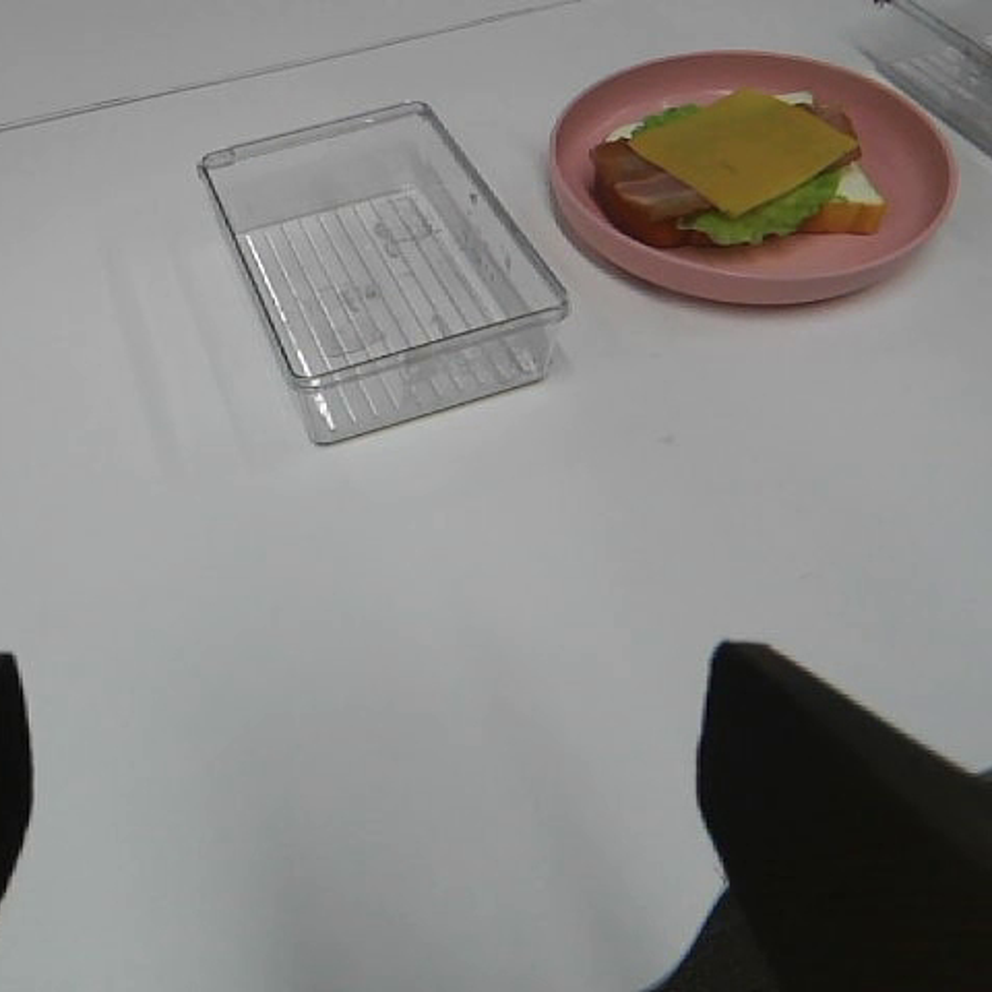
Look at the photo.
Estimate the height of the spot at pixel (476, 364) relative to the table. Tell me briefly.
Relative to the table, the height of the spot at pixel (476, 364) is 22 mm.
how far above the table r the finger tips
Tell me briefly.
The fingertips are 244 mm off the table.
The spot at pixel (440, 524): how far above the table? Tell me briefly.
The spot at pixel (440, 524) is 0 mm above the table.
